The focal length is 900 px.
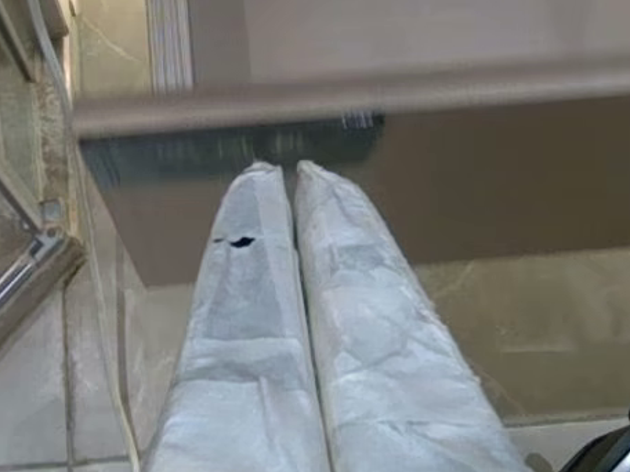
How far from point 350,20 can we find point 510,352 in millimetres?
344

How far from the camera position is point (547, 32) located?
53.3cm

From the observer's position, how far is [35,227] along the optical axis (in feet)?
2.190

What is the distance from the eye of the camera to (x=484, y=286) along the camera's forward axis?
29.91 inches

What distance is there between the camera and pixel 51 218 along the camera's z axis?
692 millimetres

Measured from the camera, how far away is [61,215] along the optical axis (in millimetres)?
700

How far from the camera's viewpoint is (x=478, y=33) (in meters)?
0.528

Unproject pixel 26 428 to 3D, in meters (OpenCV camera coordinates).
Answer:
(-0.227, 0.151, 0.677)

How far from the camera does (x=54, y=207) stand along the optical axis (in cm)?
69.7

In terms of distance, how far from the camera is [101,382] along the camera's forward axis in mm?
700

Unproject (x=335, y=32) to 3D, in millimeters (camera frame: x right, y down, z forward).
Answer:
(8, -115, 517)

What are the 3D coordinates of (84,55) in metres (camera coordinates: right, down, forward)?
(-0.208, -0.160, 0.782)

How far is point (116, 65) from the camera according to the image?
783mm
